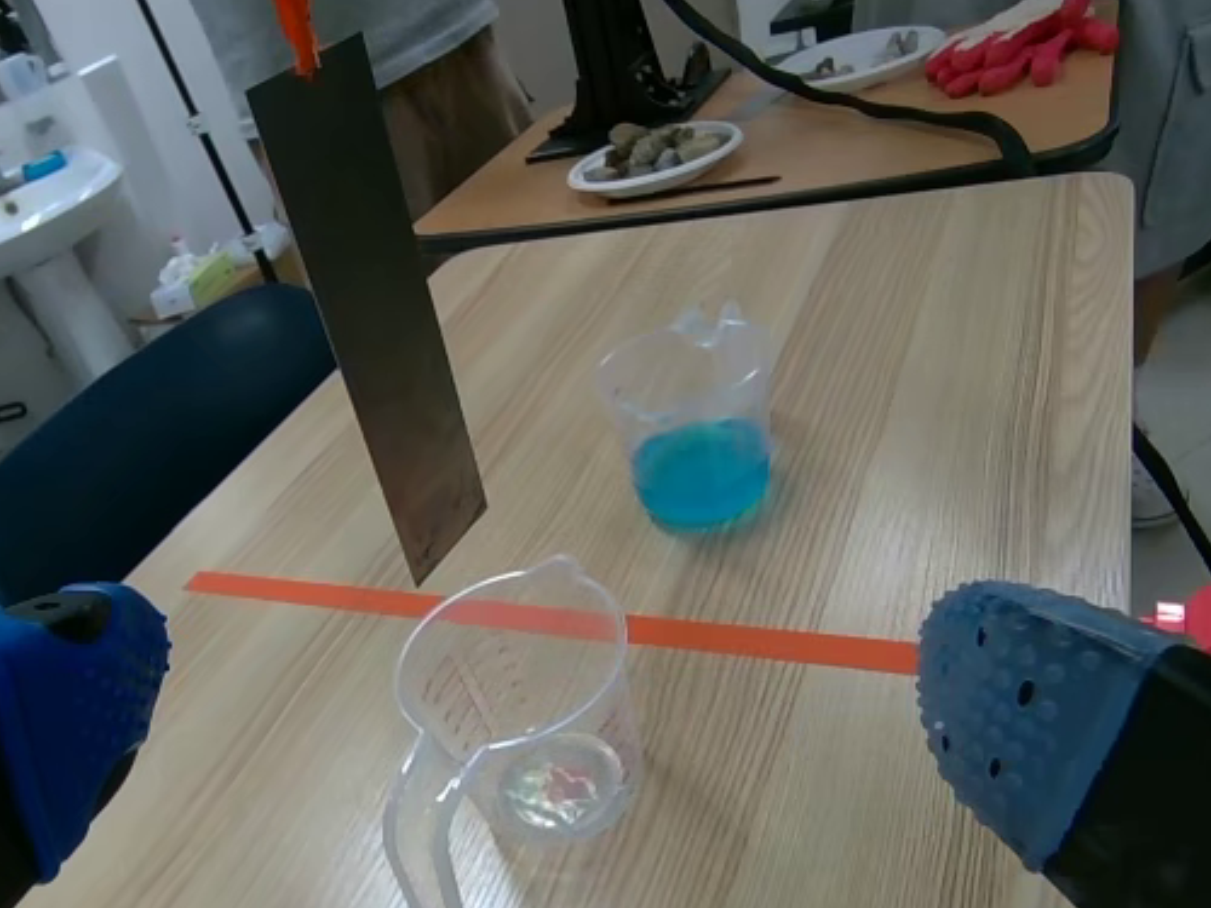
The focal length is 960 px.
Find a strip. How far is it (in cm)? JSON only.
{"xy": [861, 652], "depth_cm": 42.6}
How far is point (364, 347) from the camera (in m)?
0.247
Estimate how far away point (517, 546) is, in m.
0.570
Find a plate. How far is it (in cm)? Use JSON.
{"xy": [662, 180], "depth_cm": 92.4}
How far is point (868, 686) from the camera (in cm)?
41.1
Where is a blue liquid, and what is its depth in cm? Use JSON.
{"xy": [698, 475], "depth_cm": 50.5}
